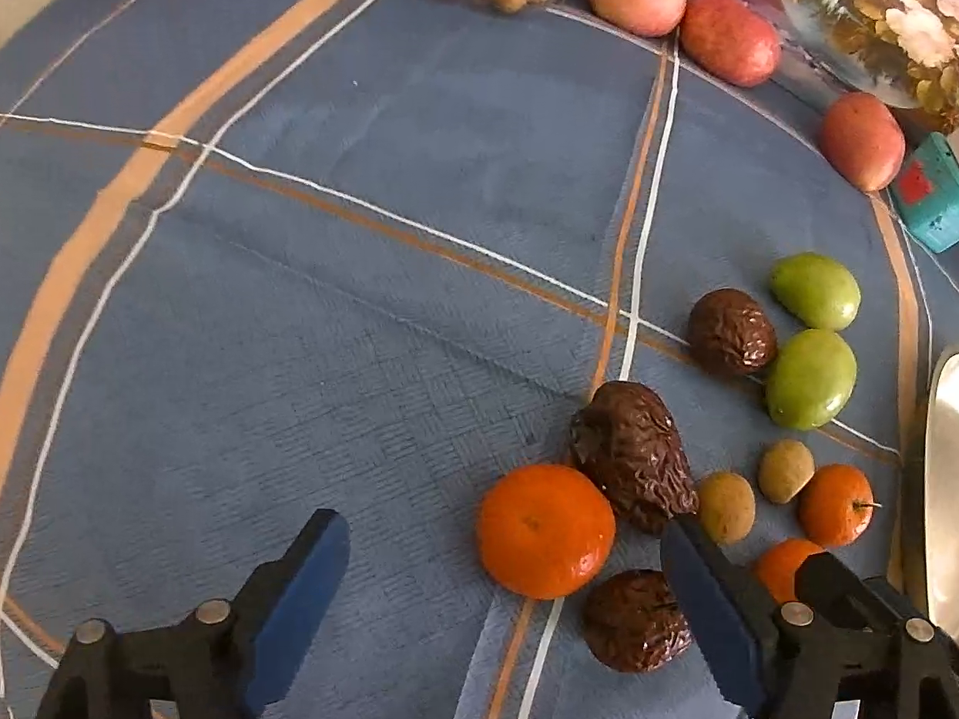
The orange @ (546, 525) is at a depth of 12.1 centimeters.
The z-distance from the camera to the wrinkled dark brown fruit @ (636, 630) is 12.0 centimeters.
The orange @ (546, 525) has a width of 3.8 centimeters.
